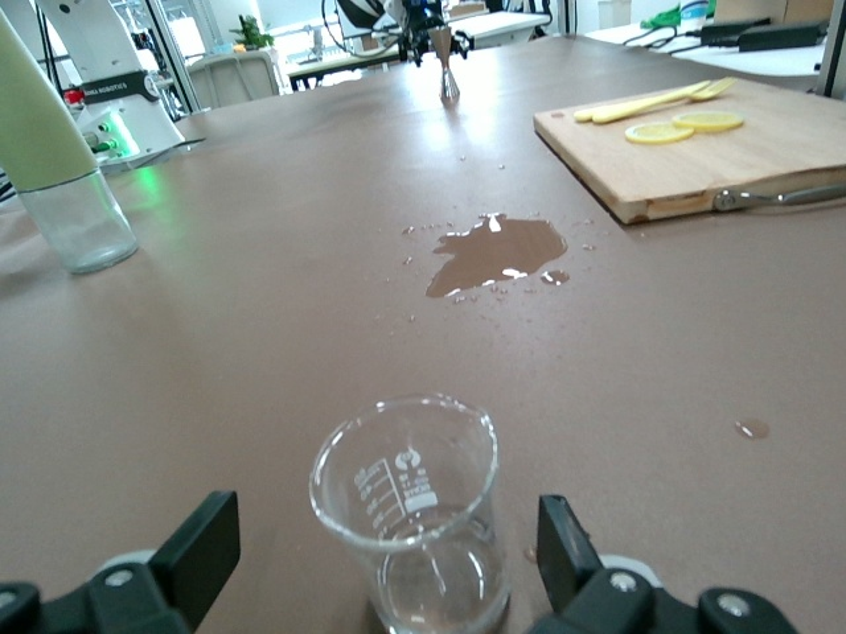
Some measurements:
### If the gripper visits the brown puddle at (500, 250) and then comes home, is the outward part of the trip rightward as seen from the wrist camera?
yes

### Suppose a sheet of paper hides the photo's left half. Would most of the wooden cutting board at (788, 148) be hidden?
no

